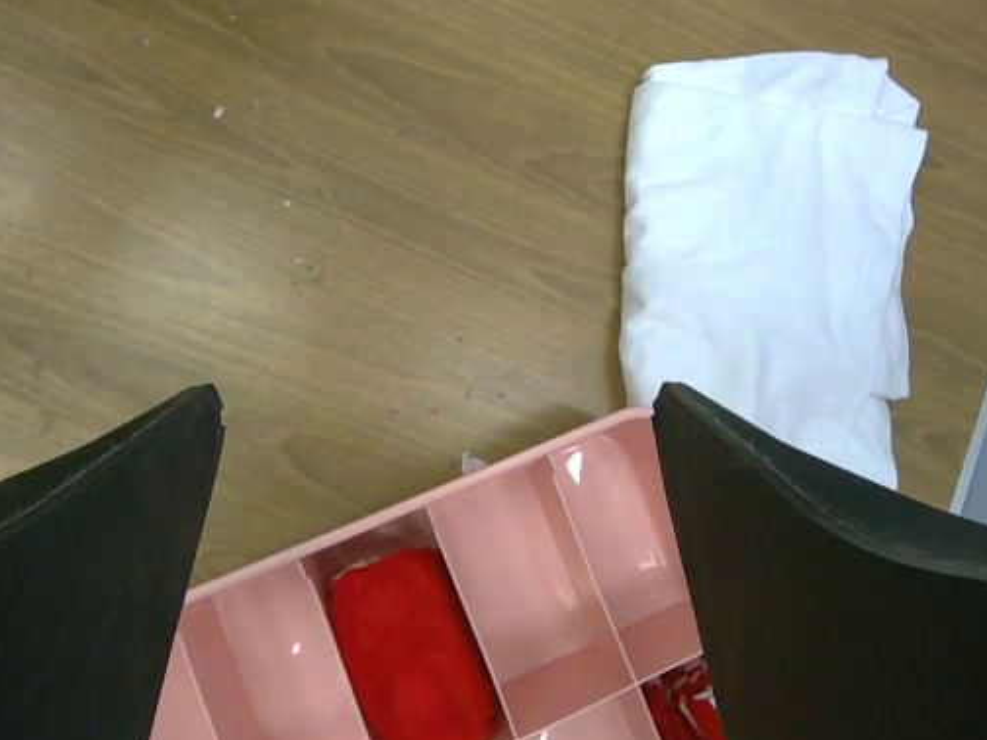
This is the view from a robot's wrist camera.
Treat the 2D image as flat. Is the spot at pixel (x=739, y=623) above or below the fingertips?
below

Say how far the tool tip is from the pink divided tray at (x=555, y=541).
289 mm

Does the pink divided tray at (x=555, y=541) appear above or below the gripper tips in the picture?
below

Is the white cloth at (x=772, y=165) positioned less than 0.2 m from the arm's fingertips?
no

